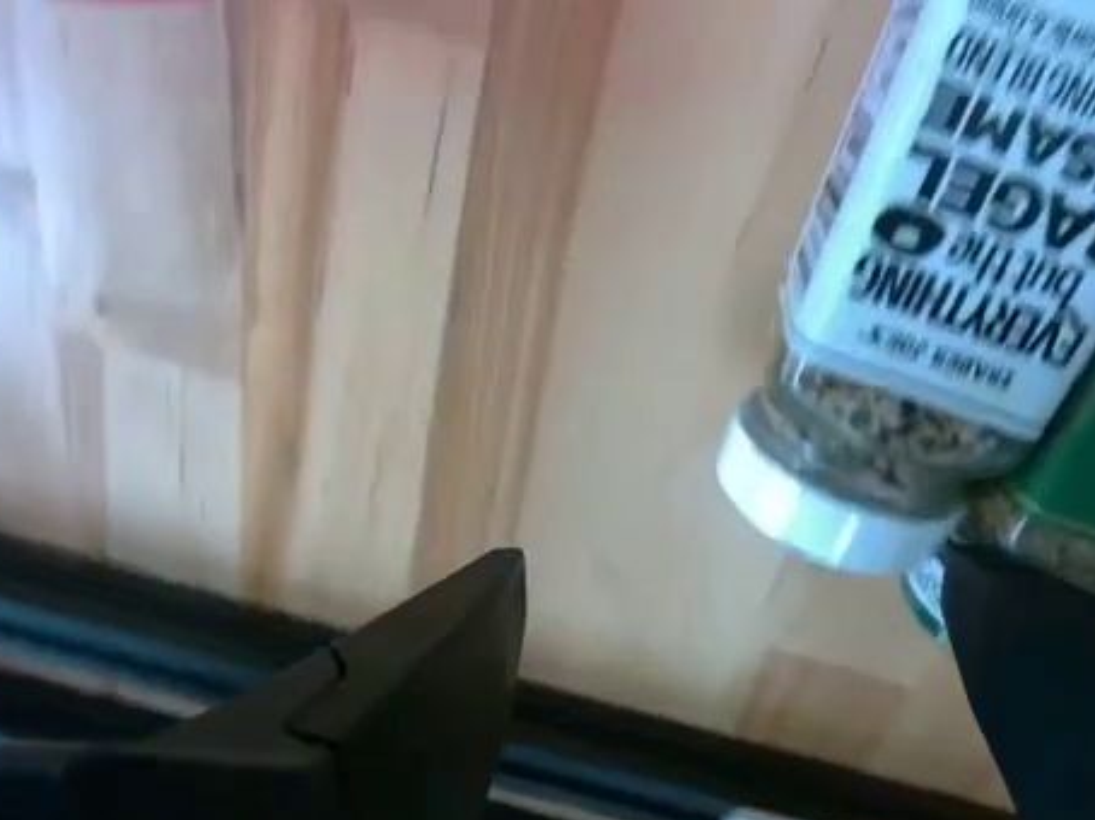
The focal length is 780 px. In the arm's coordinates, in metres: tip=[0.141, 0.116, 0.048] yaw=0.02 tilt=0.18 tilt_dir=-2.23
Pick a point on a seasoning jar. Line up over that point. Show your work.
Seasoning jar: at (1040, 119)
Spot straight below the gripper: (743, 481)
Error right in the picture ≈ 0.035 m
Error up in the picture ≈ 0.058 m
Picture right, in the arm's axes = (cos(yaw), sin(yaw)) = (cos(0.02), sin(0.02)) = (1.000, 0.020)
Picture up, in the arm's axes = (-sin(yaw), cos(yaw)) = (-0.020, 1.000)
Move = error right * picture right + error up * picture up = 0.035 * (1.000, 0.020) + 0.058 * (-0.020, 1.000) = (0.034, 0.059) m
Target = tip + move = (0.141, 0.116) + (0.034, 0.059) = (0.175, 0.175) m
Length of the move = sqrt(0.034^2 + 0.059^2) = 0.068 m
Lined up already (within 0.02 m)? 0.068 >= 0.02, so no
